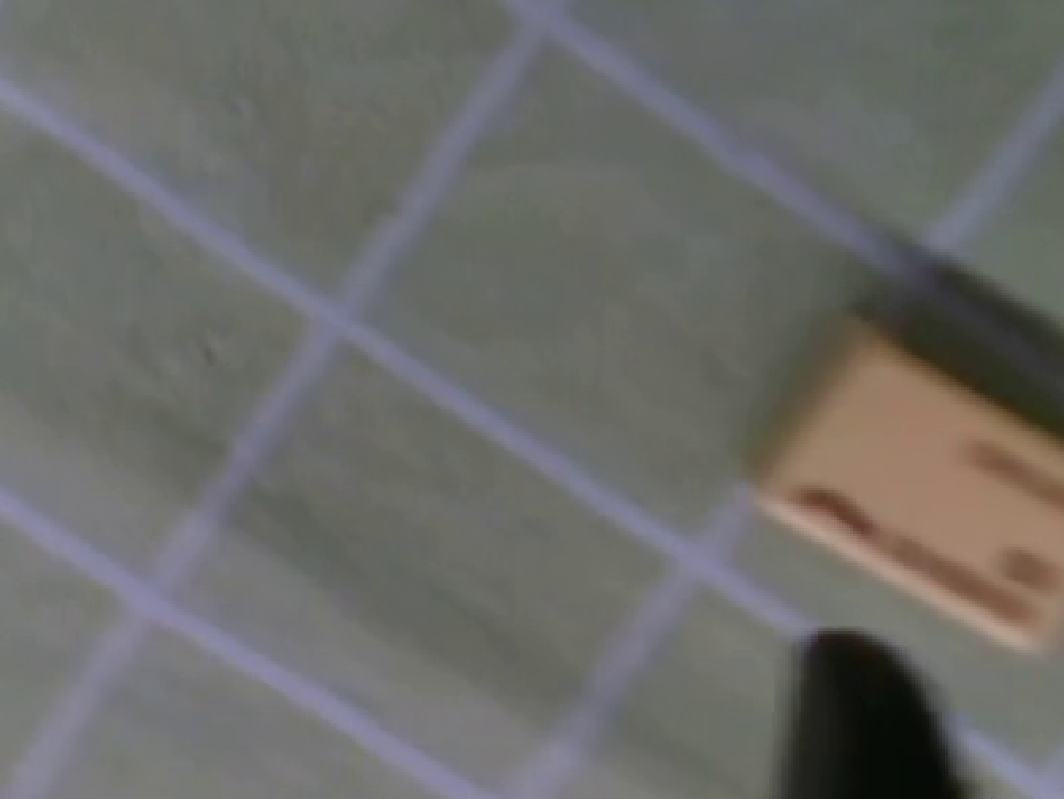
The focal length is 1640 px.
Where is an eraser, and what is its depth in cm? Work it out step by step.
Location: (951, 488)
Edge pixels: (895, 583), (1000, 406)
Apparent size = √((1000 − 895)² + (583 − 406)²) = 206 px
Physical size ≈ 2.3 cm
Distance from the camera = focal length × physical size ÷ apparent size = 1640 × 2.3 ÷ 206 = 18.3 cm
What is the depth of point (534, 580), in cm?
19.4
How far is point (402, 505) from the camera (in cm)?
19.2
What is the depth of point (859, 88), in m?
0.18
